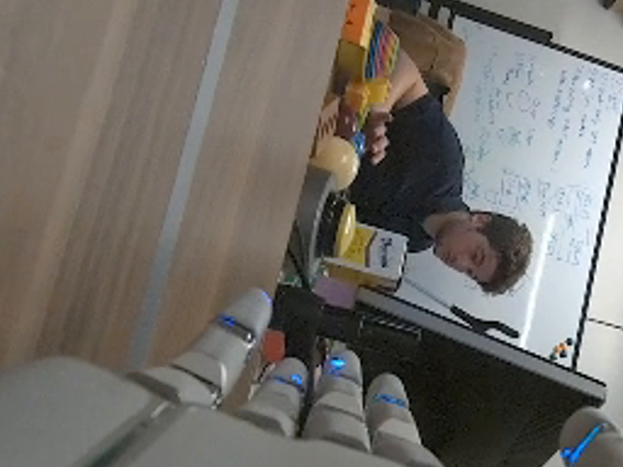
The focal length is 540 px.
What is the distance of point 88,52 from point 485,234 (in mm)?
1406

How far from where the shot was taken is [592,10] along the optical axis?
2.24 m

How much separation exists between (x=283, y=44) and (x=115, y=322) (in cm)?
21.9

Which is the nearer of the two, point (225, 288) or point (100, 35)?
point (100, 35)

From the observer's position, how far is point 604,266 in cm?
205.4

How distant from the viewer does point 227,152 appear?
1.110 ft

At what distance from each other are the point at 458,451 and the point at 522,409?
0.15 m

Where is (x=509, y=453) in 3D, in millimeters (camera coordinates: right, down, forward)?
(306, 318, 767)

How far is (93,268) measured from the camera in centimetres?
22.6

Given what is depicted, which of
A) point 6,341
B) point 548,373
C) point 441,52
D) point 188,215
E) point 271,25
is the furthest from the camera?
point 441,52

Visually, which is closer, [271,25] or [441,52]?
[271,25]

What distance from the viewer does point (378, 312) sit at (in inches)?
28.65

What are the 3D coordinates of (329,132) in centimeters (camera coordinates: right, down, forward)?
(3.0, -11.3, 70.9)

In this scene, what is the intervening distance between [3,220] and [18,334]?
0.118 feet

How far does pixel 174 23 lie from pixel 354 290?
538 millimetres

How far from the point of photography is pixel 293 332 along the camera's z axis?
597mm

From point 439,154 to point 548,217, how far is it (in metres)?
0.74

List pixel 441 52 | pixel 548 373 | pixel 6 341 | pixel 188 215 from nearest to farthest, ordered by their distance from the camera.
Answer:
pixel 6 341, pixel 188 215, pixel 548 373, pixel 441 52

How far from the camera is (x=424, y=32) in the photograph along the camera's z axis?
4.590 ft

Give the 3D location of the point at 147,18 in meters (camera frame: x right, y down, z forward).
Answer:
(-0.054, -0.070, 0.229)

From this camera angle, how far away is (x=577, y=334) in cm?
182.5

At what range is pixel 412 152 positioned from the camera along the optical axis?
143.6 centimetres

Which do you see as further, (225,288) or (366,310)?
(366,310)
